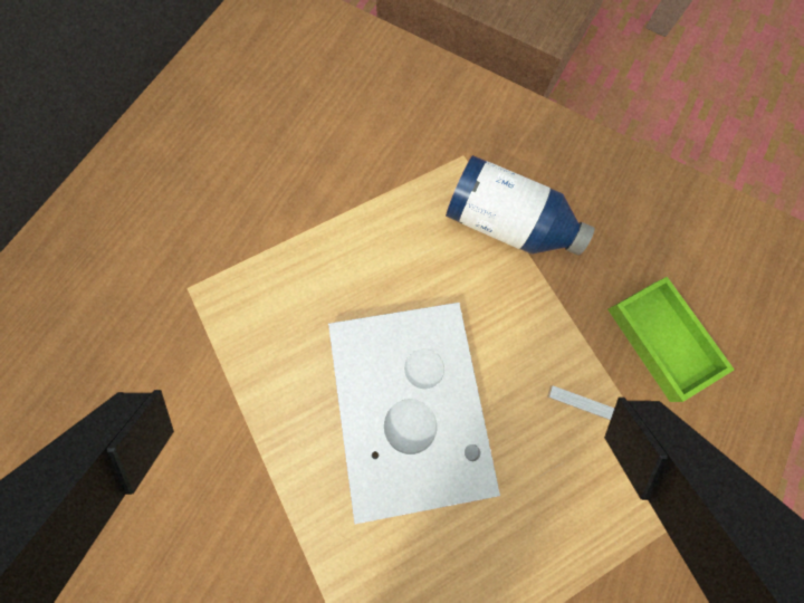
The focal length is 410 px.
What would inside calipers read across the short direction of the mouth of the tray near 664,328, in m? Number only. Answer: 0.05
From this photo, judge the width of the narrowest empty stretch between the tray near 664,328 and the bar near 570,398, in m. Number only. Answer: 0.05
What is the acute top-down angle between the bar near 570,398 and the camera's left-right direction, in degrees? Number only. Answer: 20
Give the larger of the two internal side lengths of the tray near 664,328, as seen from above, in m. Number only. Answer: 0.09
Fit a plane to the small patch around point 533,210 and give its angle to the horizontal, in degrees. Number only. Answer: 19
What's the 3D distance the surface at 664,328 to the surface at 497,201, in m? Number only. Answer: 0.21
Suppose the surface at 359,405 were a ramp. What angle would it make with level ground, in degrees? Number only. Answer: 0
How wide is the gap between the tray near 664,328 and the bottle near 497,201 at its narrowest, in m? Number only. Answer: 0.06
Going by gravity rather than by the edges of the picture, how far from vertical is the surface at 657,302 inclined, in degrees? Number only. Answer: 90
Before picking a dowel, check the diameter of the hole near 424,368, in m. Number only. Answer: 0.04
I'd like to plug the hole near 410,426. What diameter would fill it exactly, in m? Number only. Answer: 0.05
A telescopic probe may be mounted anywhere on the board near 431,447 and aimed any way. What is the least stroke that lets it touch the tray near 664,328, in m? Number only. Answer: 0.15
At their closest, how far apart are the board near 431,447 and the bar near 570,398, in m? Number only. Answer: 0.07
